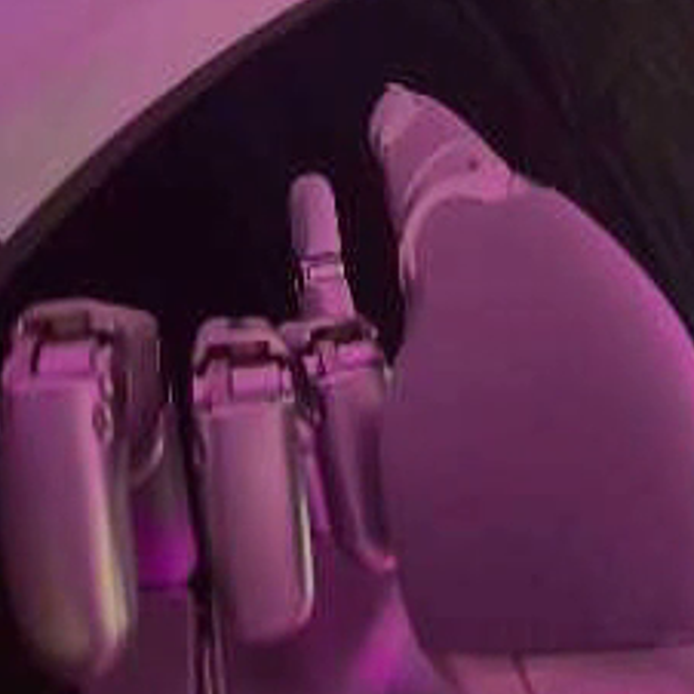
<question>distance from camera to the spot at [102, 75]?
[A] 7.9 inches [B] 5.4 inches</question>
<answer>[B]</answer>
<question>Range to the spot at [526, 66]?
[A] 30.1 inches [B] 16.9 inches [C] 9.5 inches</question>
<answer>[A]</answer>
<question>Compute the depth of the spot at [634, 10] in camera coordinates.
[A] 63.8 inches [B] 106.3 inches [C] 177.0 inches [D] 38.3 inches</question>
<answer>[D]</answer>
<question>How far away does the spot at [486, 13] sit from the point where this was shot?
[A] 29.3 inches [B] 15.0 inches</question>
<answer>[A]</answer>
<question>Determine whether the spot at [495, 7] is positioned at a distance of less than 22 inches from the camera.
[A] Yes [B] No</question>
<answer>[B]</answer>
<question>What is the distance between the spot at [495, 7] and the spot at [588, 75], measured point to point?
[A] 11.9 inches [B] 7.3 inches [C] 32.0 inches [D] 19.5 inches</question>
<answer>[A]</answer>
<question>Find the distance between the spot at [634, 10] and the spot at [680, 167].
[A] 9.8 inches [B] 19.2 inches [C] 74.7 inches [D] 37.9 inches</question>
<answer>[B]</answer>
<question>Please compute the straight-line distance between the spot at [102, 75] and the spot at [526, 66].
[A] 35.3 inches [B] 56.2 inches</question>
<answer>[A]</answer>
